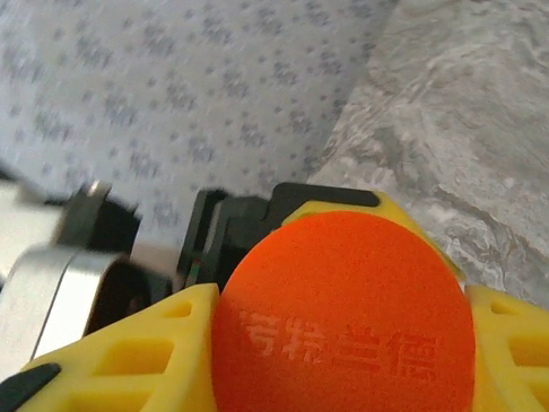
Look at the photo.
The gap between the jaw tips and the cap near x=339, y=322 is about 2 cm.
